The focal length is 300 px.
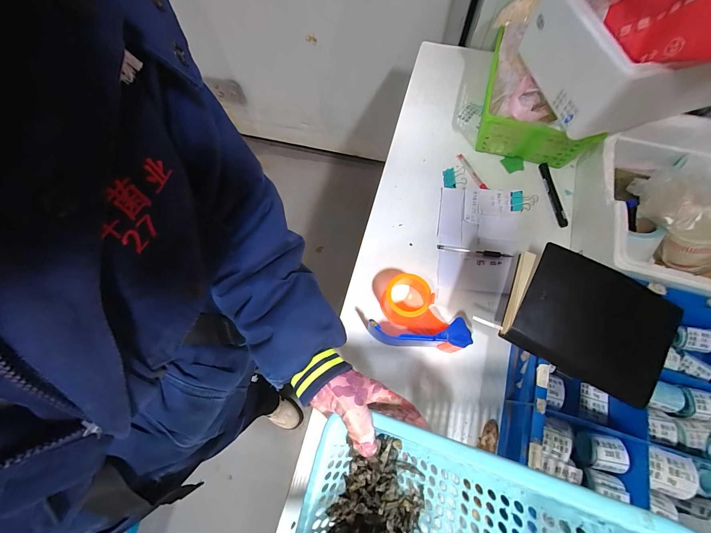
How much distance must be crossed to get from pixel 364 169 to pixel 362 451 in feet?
4.631

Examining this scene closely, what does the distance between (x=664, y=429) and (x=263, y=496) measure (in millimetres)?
1140

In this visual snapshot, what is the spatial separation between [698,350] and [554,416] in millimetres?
255

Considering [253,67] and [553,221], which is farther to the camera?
[253,67]

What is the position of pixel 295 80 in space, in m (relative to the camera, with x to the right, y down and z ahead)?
(-0.244, -0.758, 1.217)

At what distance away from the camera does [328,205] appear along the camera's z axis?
1.653 meters

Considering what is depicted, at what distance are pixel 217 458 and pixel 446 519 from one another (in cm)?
114.4

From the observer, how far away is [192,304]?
0.701ft

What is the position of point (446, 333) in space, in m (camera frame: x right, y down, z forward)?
(0.135, 0.100, 0.446)

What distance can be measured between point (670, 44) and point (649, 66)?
1.09 inches

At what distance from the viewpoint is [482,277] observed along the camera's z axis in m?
0.549

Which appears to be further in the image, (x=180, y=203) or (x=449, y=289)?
(x=449, y=289)

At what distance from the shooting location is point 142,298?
0.593 ft

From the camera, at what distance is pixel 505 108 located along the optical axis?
584 millimetres

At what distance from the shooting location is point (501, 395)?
0.481 meters

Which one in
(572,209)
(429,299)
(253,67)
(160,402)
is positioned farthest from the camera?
(253,67)

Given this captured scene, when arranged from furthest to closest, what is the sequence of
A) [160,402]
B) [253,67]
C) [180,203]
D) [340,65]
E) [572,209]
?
[253,67], [340,65], [572,209], [160,402], [180,203]

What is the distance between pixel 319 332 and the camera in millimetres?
306

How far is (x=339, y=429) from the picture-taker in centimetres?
31.8

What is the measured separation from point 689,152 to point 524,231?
1.010ft

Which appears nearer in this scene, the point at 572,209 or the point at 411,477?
the point at 411,477

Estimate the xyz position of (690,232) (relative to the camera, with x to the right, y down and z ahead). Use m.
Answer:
(0.487, -0.050, 0.435)

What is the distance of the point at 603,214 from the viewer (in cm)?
50.3
